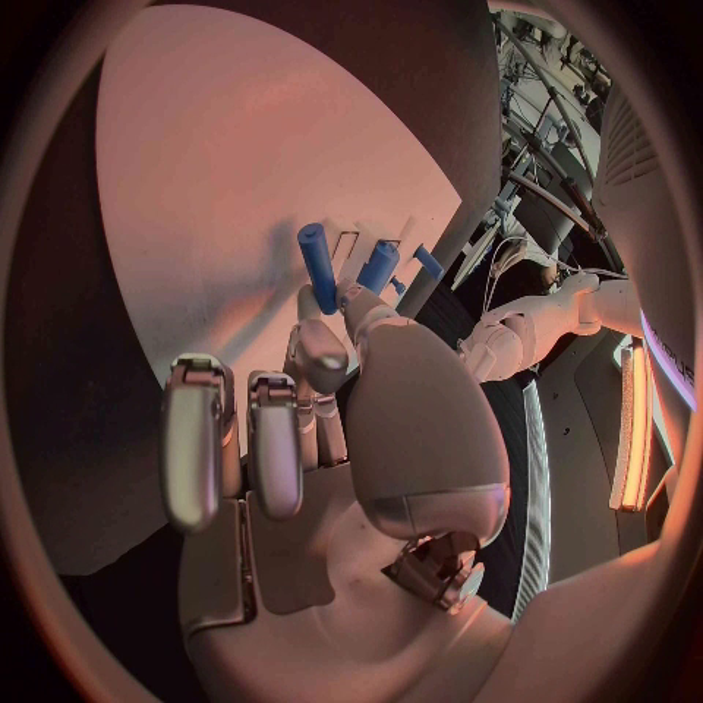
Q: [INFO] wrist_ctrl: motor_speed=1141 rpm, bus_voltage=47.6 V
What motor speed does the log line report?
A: The log line reports a motor speed of 1141 rpm.
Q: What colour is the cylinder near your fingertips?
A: Blue
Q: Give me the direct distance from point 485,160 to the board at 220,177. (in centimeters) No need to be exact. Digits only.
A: 37
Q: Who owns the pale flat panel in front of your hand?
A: I can't tell who owns it from the photo.
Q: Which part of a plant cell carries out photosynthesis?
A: The chloroplast
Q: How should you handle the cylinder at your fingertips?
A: Hold it gently but firmly between thumb and finger, keeping it steady so it doesn't slip.
